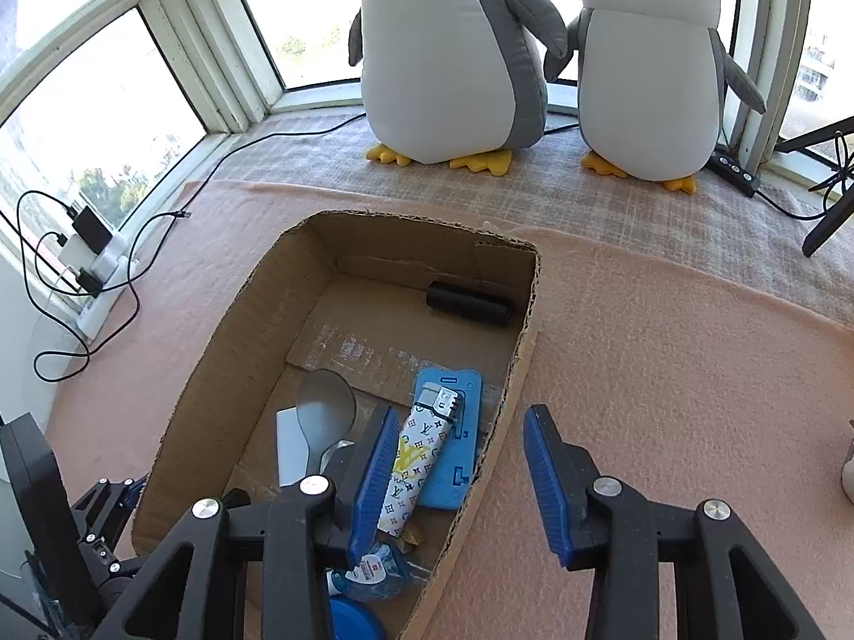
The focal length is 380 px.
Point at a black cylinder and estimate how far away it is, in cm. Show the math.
Position in the image: (469, 303)
Endpoints: (426, 293), (514, 315)
Size in pixels = √((514 - 426)² + (315 - 293)²) = 91 px
True size ≈ 5.5 cm
Depth = focal length × true size / size in pixels = 380 × 5.5 / 91 = 23.0 cm
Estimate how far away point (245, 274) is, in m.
0.306
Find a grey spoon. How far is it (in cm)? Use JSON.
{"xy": [326, 412], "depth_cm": 18.2}
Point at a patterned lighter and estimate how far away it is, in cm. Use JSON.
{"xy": [419, 458], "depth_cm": 17.2}
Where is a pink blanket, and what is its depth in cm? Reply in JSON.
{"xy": [671, 358], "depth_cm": 20.0}
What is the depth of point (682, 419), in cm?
18.0
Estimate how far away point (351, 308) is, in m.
0.253
